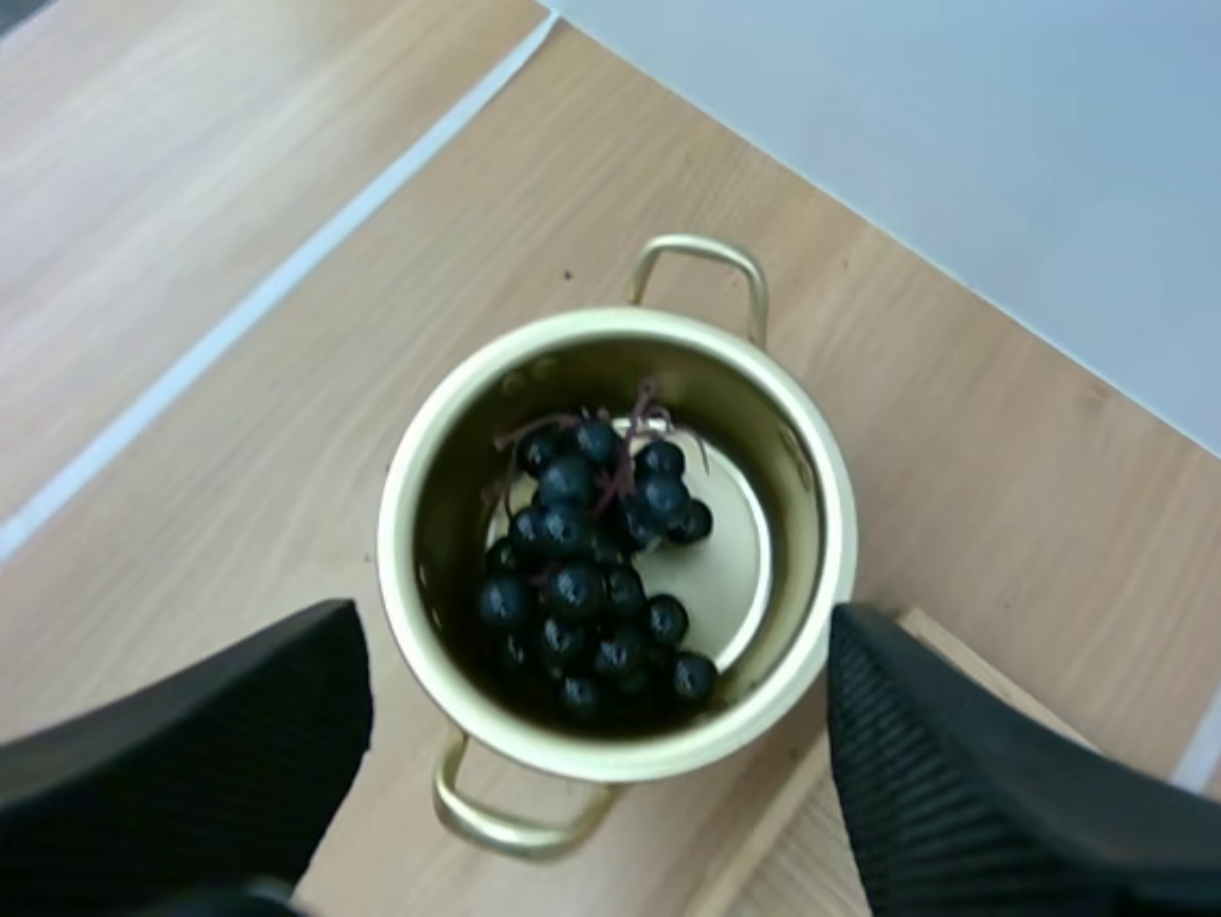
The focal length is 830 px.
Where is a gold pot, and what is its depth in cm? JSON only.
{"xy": [767, 579], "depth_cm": 34.0}
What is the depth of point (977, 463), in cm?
37.6
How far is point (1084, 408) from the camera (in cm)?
38.6
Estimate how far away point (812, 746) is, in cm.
31.4
